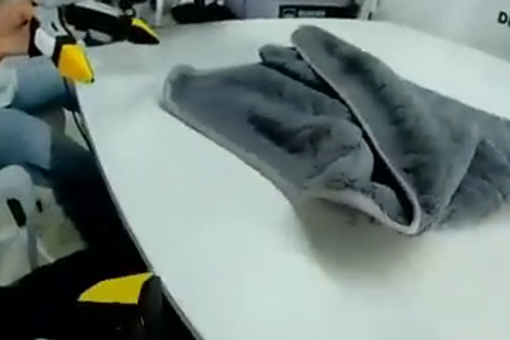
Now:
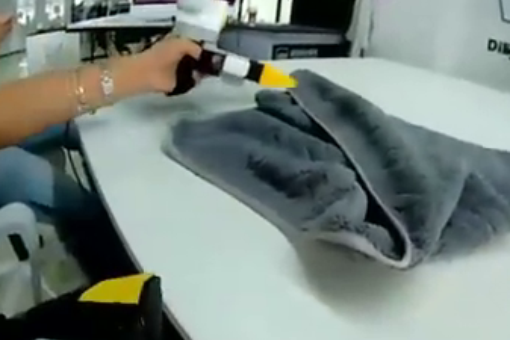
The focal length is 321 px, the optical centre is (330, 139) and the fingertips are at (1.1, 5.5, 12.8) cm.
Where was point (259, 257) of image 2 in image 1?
[256, 218]
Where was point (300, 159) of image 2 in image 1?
[303, 114]
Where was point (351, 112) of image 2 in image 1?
[358, 69]
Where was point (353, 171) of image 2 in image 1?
[359, 128]
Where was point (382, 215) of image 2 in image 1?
[389, 175]
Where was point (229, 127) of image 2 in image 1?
[230, 81]
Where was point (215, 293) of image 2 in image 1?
[209, 257]
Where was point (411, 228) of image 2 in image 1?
[419, 192]
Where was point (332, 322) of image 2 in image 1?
[331, 289]
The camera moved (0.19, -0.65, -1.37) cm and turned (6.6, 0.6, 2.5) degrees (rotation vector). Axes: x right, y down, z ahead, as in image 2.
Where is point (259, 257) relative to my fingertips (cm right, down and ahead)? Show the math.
Match in image 1: (256, 218)
Lens distortion: small
Without the rotation = (256, 218) rotated by (-6.6, -0.6, -2.5) degrees = (254, 262)
Parallax in x = 254 - 259 = -5 px, too small to triangulate
Depth ~ 19.3 cm
Right of the camera ~ -4.6 cm
Down from the camera ~ 7.7 cm
From the fingertips = (right, down, depth) - fingertips = (-4.6, 7.7, 19.3) - (1.1, 5.5, 12.8) = (-5.7, 2.2, 6.5) cm
Between the fingers? no
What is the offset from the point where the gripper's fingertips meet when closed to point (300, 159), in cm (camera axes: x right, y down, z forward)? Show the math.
Match in image 1: (303, 114)
Lens distortion: small
Without the rotation = (303, 114) rotated by (-6.6, -0.6, -2.5) degrees = (299, 152)
Parallax in y = 152 - 159 = -7 px, too small to triangulate
Depth ~ 28.1 cm
Right of the camera = (x - centre x) * depth / focal length = (300 - 330) * 28.1 / 321 = -2.6 cm
Down from the camera = (y - centre y) * depth / focal length = (159 - 139) * 28.1 / 321 = 1.8 cm
From the fingertips = (right, down, depth) - fingertips = (-2.6, 1.8, 28.1) - (1.1, 5.5, 12.8) = (-3.7, -3.7, 15.3) cm
Between the fingers? no
